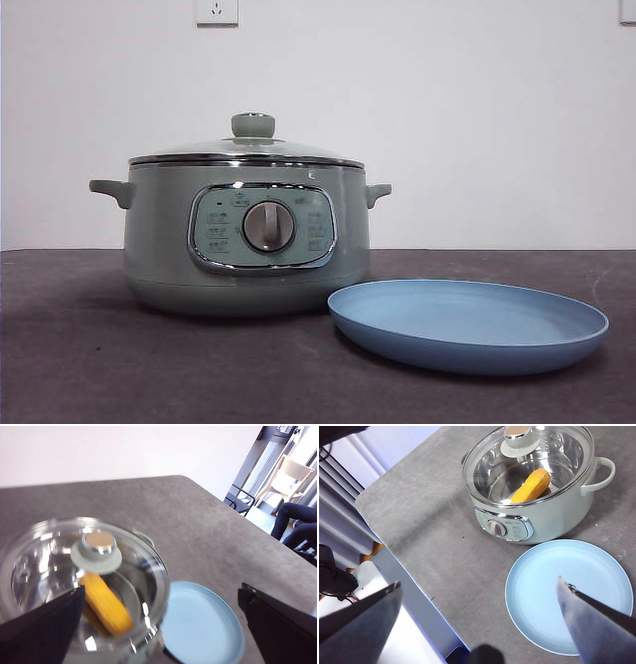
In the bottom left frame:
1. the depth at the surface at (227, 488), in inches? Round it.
About 65 in.
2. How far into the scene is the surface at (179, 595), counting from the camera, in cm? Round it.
Roughly 53 cm.
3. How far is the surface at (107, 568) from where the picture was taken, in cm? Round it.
It's 32 cm away.
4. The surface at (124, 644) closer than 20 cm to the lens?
no
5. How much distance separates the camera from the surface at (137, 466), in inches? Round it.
Roughly 37 in from the viewpoint.
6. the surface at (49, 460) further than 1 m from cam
no
